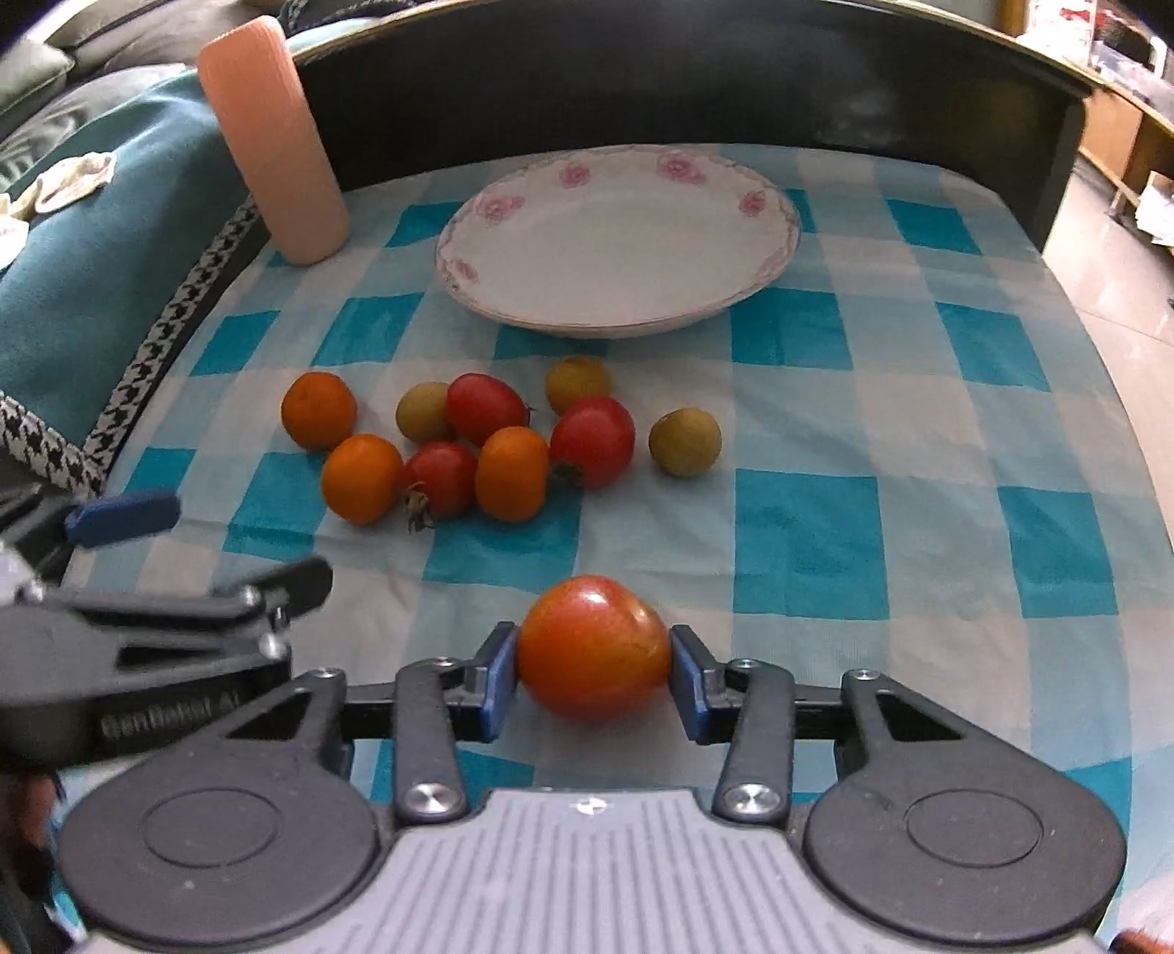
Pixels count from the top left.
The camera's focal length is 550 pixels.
Input: Looking from the ribbed peach cylinder at 258,97 in the image, is the tomato at 593,439 up or down?
Output: Down.
Input: To get the plate at 617,240 over to the blue-and-white checked cloth at 927,501, would it have to move closer to the camera or farther from the camera?
Output: Closer.
Input: which direction does the tomato at 593,439 need to be dragged to reach the blue-and-white checked cloth at 927,501, right or left?
Output: Right.
Input: Given a maximum jaw aperture of 40 mm, is the tomato at 593,439 narrow enough to be grasped between the jaws?
Output: Yes.
Input: Which vertical direction in the frame gets the plate at 617,240 over to the blue-and-white checked cloth at 927,501?
Output: Down.
Input: The tomato at 593,439 is the target. Which way does the ribbed peach cylinder at 258,97 have to move in the image to reach it, right or left?
Output: Right.
